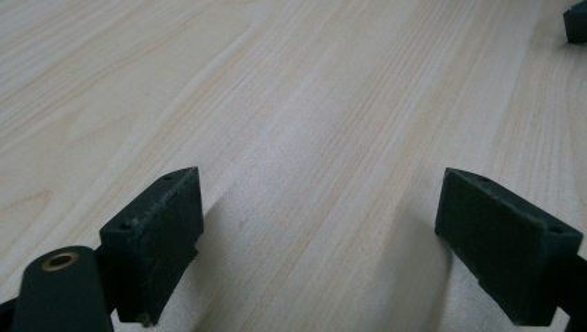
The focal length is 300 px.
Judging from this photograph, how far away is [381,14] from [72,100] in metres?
0.156

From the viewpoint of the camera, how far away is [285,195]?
108mm

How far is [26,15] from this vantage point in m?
0.155

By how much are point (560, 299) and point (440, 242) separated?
41 millimetres

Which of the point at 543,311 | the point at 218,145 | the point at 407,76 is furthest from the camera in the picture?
the point at 407,76

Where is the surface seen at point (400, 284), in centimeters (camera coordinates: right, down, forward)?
(3.4, 3.8, 9.4)

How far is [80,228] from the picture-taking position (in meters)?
0.101

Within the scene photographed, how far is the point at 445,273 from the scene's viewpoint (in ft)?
0.315

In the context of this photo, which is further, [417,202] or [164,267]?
[417,202]

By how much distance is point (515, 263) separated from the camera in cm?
6.4

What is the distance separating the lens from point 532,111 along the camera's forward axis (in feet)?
0.425

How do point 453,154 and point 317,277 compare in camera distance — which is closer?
point 317,277

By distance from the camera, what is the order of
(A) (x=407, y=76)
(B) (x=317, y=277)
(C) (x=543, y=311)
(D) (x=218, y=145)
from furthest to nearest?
(A) (x=407, y=76) → (D) (x=218, y=145) → (B) (x=317, y=277) → (C) (x=543, y=311)

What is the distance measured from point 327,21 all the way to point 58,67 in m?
0.131

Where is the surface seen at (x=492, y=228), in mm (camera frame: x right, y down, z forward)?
(47, 15, 70)

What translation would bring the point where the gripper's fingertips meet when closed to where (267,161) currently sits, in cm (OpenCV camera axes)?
(-2.0, -0.8, 0.3)

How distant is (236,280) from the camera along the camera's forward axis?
0.309 ft

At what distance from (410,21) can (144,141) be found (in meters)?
0.145

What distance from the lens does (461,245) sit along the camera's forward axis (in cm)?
8.0

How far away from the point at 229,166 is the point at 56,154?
0.223 feet

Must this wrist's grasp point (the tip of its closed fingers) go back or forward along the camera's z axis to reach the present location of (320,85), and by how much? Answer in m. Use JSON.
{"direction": "forward", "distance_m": 0.022}

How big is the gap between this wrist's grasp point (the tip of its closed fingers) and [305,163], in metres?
0.010

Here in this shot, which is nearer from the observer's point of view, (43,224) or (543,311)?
(543,311)

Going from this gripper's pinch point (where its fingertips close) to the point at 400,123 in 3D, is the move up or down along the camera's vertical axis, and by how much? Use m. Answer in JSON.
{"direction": "up", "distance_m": 0.024}

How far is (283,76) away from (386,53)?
53 mm

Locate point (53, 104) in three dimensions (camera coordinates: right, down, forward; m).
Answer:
(-0.102, -0.026, 0.127)

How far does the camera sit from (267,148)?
11.8 cm
